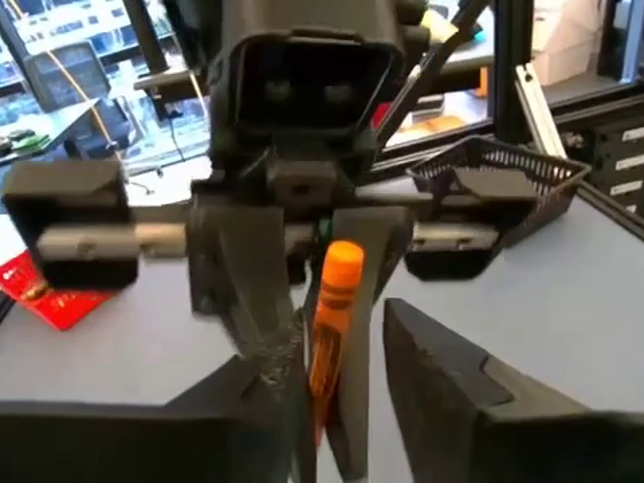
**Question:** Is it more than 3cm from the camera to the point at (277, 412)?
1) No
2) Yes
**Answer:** 2

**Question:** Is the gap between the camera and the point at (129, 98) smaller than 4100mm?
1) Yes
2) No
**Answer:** 1

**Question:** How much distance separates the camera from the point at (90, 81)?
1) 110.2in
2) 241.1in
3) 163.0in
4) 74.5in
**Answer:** 1

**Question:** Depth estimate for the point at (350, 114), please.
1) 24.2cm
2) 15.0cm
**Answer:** 2

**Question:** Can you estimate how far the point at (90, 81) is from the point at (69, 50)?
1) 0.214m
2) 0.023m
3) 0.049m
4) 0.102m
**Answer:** 1

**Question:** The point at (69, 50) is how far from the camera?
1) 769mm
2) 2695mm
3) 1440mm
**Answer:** 2

